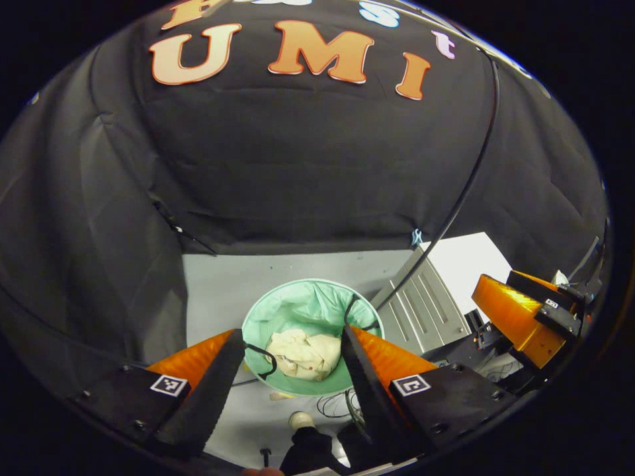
Which is nearer to the camera, would you say: point (163, 281) or point (275, 258)? Tell me briefly. Answer: point (163, 281)
Work out how far point (127, 166) is from the camera's viewpoint. [cm] Tell me briefly. Answer: About 53.0 centimeters.
In terms of distance to the camera, which is greater: point (415, 221) or point (450, 136)? Answer in a sentence. Answer: It would be point (415, 221).
Range to point (195, 113) in cm? Answer in a sentence. Answer: The camera is 51.1 centimeters from point (195, 113).
How far off is point (163, 281) from point (275, 258) in cm? Tell me briefly. Answer: approx 67.3 centimeters
Find the depth of point (247, 96). [cm] Tell me briefly. Answer: Maybe 50.6 centimeters.
